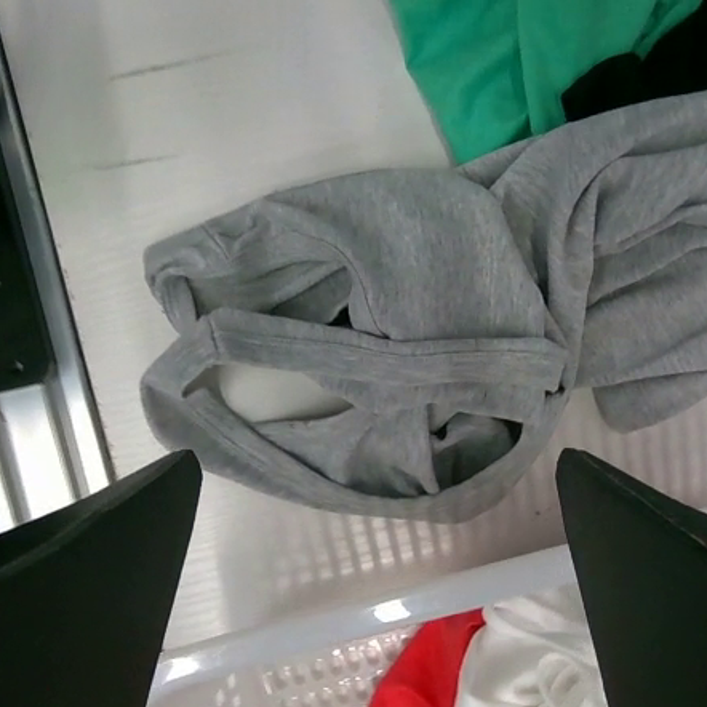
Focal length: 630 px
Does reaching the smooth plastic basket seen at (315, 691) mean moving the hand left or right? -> Left
